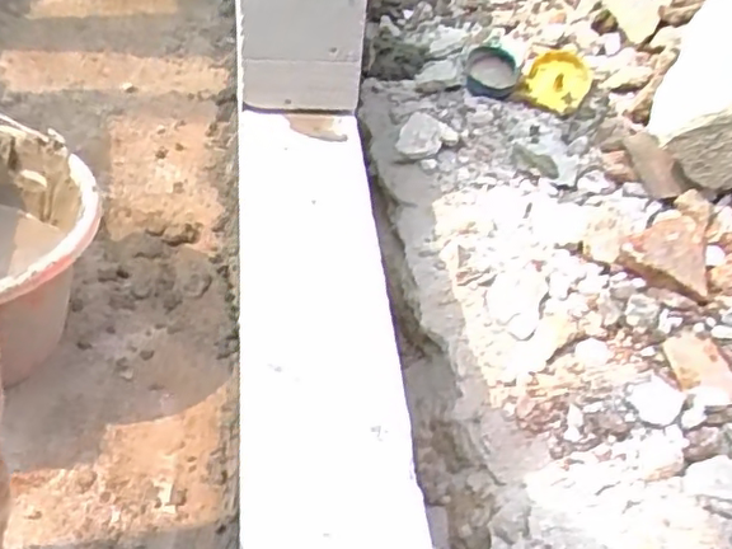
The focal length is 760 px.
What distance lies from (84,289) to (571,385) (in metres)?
0.48

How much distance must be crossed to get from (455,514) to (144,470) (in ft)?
0.86

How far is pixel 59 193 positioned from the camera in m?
0.69

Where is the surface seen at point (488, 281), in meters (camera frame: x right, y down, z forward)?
(0.104, 0.006, 0.642)

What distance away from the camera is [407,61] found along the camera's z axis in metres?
0.83

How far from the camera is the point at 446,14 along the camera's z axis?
88.7 centimetres

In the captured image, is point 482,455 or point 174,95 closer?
point 482,455

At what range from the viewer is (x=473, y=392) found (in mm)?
603

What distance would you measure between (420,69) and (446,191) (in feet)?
0.55

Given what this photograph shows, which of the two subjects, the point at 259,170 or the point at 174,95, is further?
the point at 174,95

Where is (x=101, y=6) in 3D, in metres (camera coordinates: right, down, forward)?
(-0.389, -0.393, 1.114)

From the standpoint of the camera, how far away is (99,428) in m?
0.66

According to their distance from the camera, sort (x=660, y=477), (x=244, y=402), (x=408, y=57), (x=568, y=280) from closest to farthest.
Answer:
1. (x=244, y=402)
2. (x=660, y=477)
3. (x=568, y=280)
4. (x=408, y=57)

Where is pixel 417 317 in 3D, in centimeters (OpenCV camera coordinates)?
(4.5, 3.8, 67.0)

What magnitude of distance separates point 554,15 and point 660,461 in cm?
52.6

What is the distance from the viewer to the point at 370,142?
79.4 centimetres

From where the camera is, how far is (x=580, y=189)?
2.314 feet

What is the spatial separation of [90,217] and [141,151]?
0.34 metres

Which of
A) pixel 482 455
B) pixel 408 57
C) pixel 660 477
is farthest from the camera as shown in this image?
pixel 408 57

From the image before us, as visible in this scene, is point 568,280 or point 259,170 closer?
point 259,170

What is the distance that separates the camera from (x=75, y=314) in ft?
2.45

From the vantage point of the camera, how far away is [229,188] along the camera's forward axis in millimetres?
886

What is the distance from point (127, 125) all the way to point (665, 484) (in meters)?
0.75
